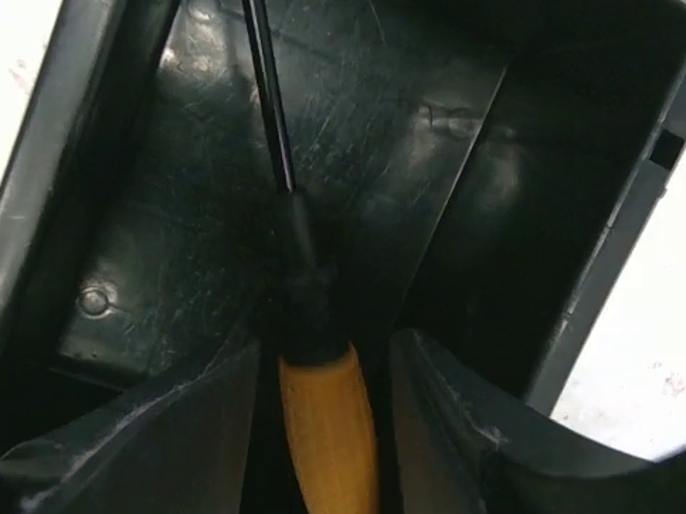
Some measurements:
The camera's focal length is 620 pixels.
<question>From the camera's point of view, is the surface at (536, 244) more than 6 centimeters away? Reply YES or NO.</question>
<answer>YES</answer>
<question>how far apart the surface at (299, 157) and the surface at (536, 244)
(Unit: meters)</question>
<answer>~0.075 meters</answer>
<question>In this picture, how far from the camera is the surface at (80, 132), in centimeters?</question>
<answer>~10.7 centimeters</answer>
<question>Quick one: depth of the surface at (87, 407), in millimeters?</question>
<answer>~176 millimeters</answer>
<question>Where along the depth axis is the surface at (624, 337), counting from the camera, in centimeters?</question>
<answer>~22.9 centimeters</answer>
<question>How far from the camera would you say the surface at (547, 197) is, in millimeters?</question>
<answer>~153 millimeters</answer>
